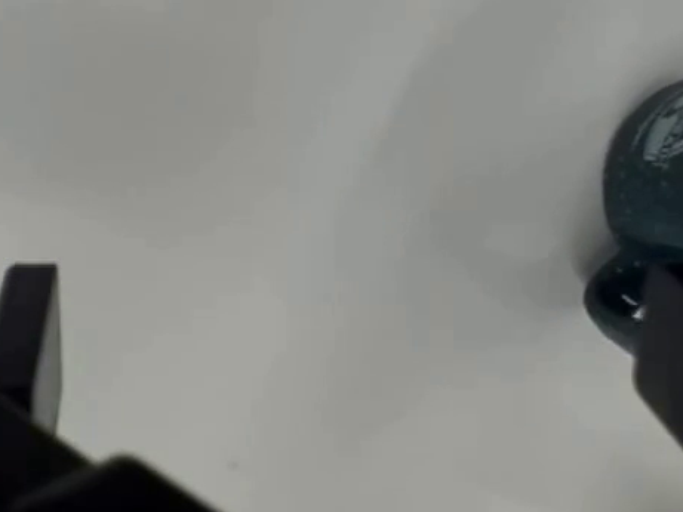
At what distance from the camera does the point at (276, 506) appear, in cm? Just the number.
48.6
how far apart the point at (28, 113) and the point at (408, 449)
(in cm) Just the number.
22.0
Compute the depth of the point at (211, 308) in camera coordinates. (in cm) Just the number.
46.1
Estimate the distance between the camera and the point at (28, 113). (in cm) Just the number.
42.6
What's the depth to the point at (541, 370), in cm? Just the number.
50.5
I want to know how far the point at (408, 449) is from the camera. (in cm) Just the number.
49.6
